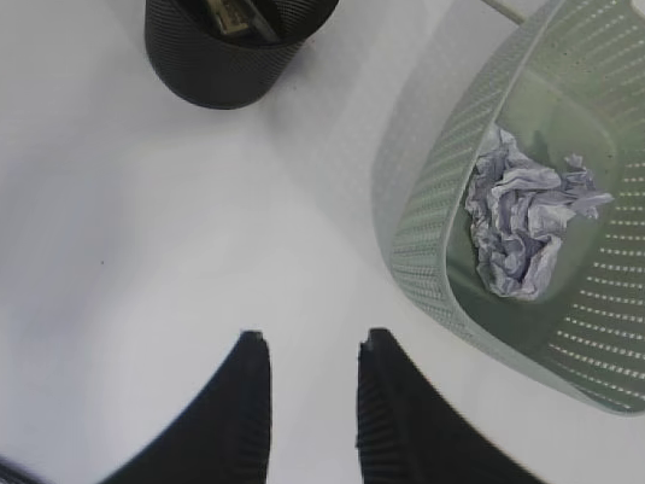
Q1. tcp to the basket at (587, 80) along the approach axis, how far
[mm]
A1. 289

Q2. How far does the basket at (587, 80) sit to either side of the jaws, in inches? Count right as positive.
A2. 7

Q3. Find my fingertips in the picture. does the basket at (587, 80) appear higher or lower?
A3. higher

